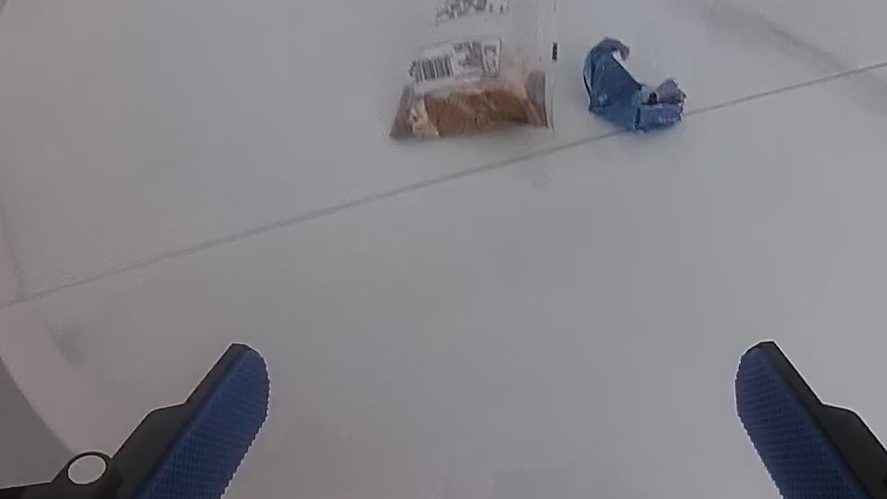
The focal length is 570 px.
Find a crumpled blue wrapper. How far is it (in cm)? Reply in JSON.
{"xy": [633, 99], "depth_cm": 32.1}
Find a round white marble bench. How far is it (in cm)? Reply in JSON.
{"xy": [781, 321], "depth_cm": 26.6}
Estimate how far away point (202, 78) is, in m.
0.379
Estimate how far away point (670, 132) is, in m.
0.329
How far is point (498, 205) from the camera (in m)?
0.311
